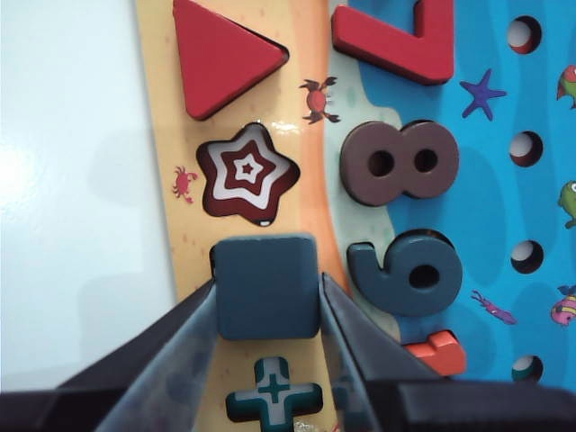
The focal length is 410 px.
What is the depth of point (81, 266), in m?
0.13
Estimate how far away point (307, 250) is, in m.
0.12
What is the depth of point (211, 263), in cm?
13.8
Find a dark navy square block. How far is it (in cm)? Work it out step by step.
Position in the image: (265, 274)
Edges: (263, 235), (267, 337)
Apparent size = √((267 - 263)² + (337 - 235)²) = 102 px
True size ≈ 3.0 cm
Distance = focal length · true size / apparent size = 410 · 3.0 / 102 = 12.1 cm
